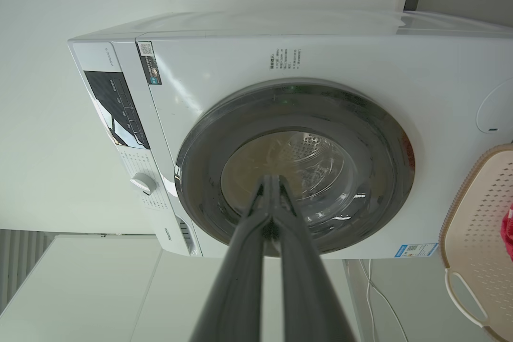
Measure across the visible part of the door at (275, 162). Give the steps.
Real span ≈ 45.6 cm
Opposite edges: (178, 153), (413, 176)
Span in pixels = sqrt((413 - 178)^2 + (176 - 153)^2) = 236 px
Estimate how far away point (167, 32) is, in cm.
37.0
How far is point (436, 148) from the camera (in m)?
0.469
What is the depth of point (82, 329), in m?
1.012
